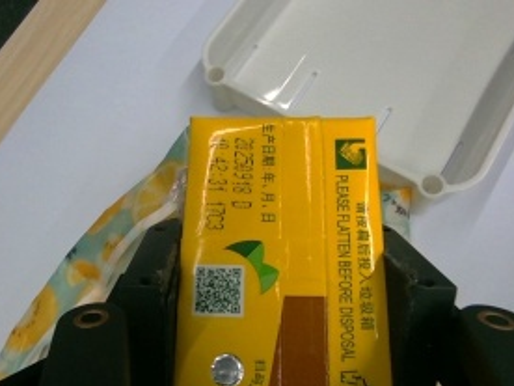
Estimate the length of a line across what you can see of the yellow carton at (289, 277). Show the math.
True size ~ 4.1 cm
Edge pixels: (181, 276), (382, 279)
Apparent size = sqrt((382 - 181)**2 + (279 - 276)**2) = 201 px
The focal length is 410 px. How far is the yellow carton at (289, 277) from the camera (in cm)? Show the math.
Depth = focal length * true size / apparent size = 410 * 4.1 / 201 = 8.4 cm
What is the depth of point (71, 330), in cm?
6.5
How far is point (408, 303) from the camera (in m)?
0.073
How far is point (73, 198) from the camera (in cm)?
31.9
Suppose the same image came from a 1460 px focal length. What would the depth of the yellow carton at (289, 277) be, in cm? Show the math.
Depth = focal length * true size / apparent size = 1460 * 4.1 / 201 = 29.8 cm
